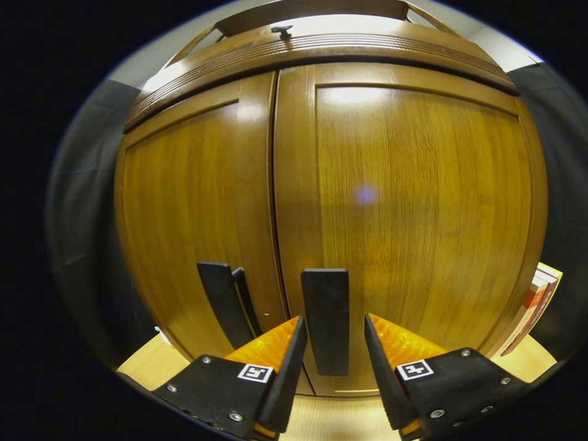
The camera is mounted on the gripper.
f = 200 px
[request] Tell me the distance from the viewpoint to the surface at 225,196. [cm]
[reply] The camera is 15.9 cm from the surface at 225,196.
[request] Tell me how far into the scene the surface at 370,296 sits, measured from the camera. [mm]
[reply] Looks like 147 mm.
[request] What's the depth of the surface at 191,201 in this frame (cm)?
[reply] Close to 16.8 cm.
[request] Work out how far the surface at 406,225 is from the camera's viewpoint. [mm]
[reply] Roughly 130 mm from the viewpoint.
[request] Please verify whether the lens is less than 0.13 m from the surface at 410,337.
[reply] yep
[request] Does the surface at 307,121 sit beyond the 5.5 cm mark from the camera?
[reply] yep
